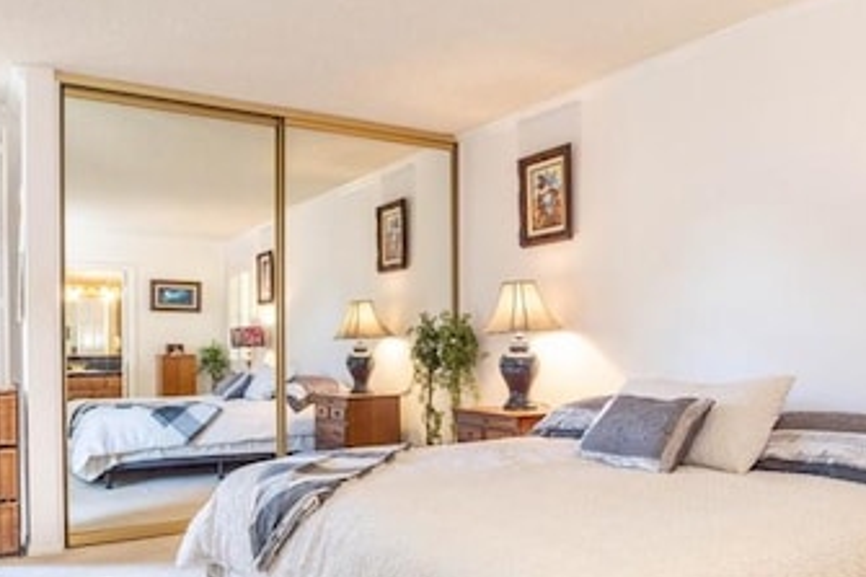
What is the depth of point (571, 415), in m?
3.689
